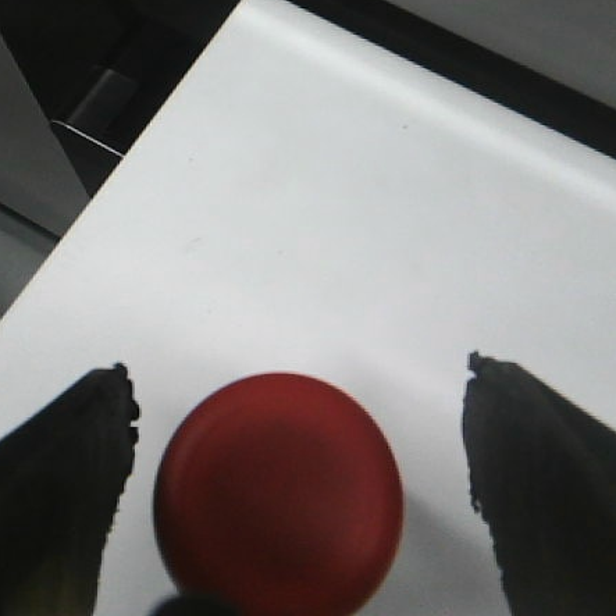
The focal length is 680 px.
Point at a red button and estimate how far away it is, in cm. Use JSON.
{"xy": [280, 491], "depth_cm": 10.4}
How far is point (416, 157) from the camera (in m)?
0.212
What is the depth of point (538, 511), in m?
0.093
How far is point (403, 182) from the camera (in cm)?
20.9
